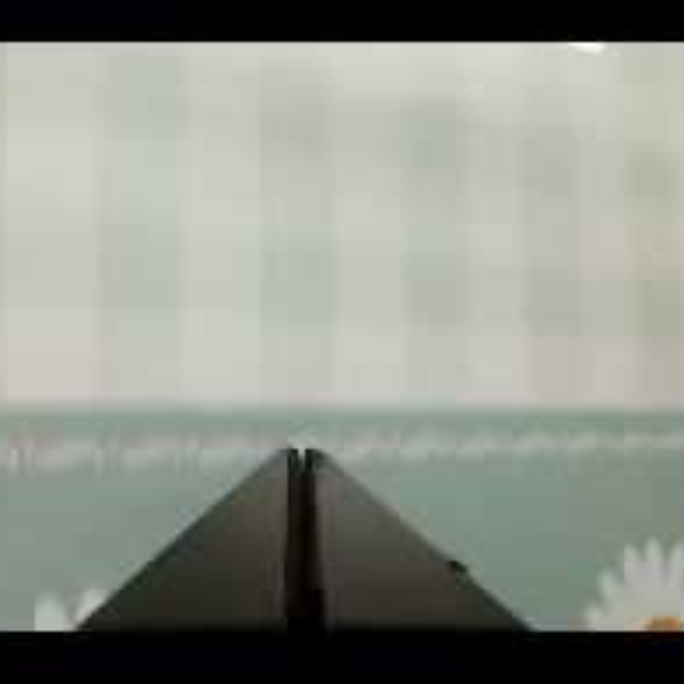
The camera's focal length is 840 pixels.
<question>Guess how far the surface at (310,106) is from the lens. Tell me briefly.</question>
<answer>Approximately 432 mm.</answer>
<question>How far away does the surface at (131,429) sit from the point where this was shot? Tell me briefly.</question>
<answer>Estimated at 371 mm.</answer>
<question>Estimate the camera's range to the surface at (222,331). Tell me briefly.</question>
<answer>The surface at (222,331) sits about 395 mm away.</answer>
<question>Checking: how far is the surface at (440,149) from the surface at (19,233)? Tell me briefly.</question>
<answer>About 226 mm apart.</answer>
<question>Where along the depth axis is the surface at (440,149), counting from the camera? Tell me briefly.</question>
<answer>Somewhere near 462 mm.</answer>
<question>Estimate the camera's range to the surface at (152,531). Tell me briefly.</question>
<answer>368 mm.</answer>
